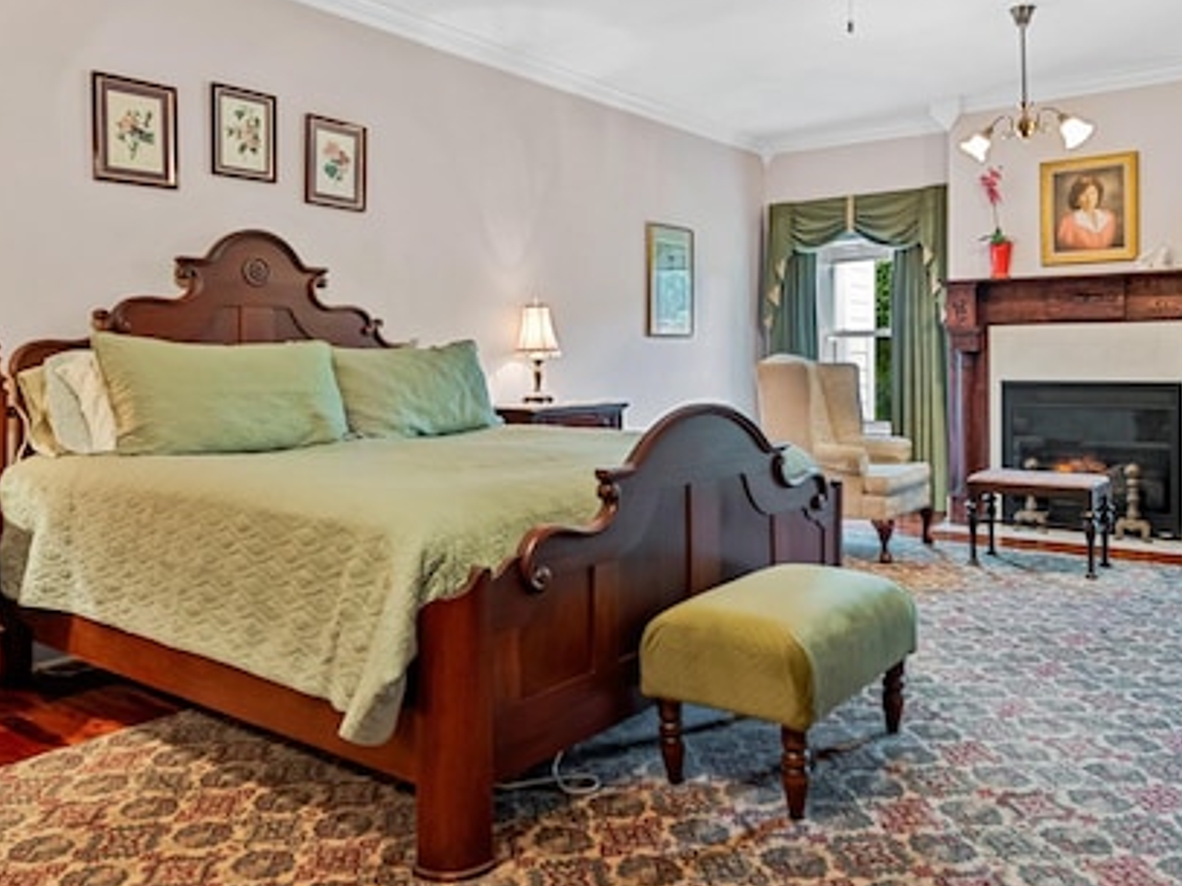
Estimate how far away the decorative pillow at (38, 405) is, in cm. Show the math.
Opposite edges: (26, 368), (47, 456)
Real span ≈ 30.3 cm
Apparent span = √((47 - 26)² + (456 - 368)²) = 90 px
Focal length ≈ 1000 px
Distance from the camera = focal length × real span / apparent span = 1000 × 30.3 / 90 = 336.7 cm
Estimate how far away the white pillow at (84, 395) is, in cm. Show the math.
Opposite edges: (66, 351), (89, 454)
Real span ≈ 34.7 cm
Apparent span = √((89 - 66)² + (454 - 351)²) = 106 px
Distance from the camera = focal length × real span / apparent span = 1000 × 34.7 / 106 = 327.4 cm
